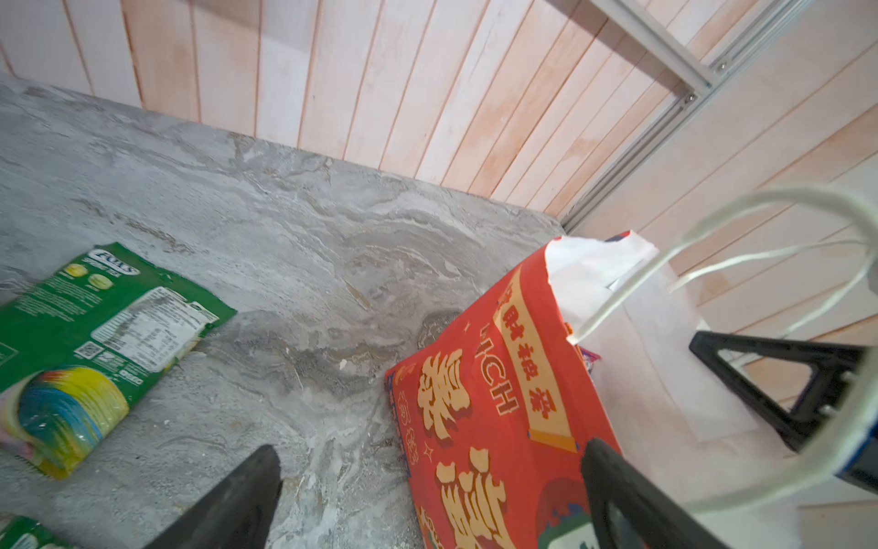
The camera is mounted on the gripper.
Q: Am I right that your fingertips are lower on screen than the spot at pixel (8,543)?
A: No.
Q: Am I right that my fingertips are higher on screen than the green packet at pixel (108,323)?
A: No.
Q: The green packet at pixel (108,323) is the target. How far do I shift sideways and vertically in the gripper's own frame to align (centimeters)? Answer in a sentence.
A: Aligning the claw with the green packet at pixel (108,323) in the tool frame takes 27.8 cm to the left and 6.0 cm down.
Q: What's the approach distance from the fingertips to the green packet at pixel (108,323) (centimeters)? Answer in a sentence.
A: The forward offset of the green packet at pixel (108,323) from the gripper's fingertips along the tool axis is 16.7 cm.
